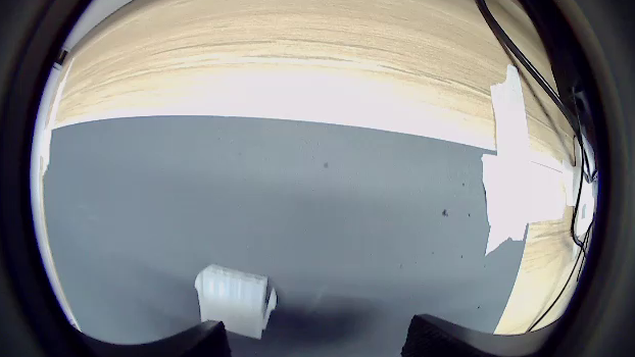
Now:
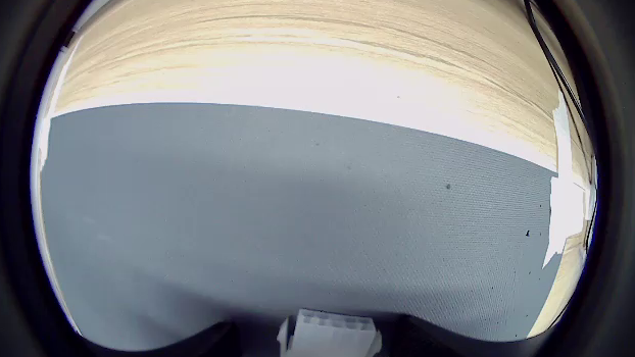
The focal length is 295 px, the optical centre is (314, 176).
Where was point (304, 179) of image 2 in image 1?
[212, 167]
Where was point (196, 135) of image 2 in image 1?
[148, 142]
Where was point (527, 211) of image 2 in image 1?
[444, 190]
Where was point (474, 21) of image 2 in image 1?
[380, 13]
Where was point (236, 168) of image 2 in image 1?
[171, 163]
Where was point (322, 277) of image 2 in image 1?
[229, 244]
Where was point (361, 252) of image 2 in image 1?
[256, 223]
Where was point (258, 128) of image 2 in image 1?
[184, 133]
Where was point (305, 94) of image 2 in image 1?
[214, 106]
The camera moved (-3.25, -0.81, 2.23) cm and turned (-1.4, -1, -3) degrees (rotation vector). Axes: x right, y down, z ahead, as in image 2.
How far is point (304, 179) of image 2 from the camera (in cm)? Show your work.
In image 1: (212, 167)
Lens distortion: too large to triangulate
Depth ≈ 7.9 cm
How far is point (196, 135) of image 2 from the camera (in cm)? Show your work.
In image 1: (148, 142)
Lens distortion: too large to triangulate
Depth ≈ 8.0 cm
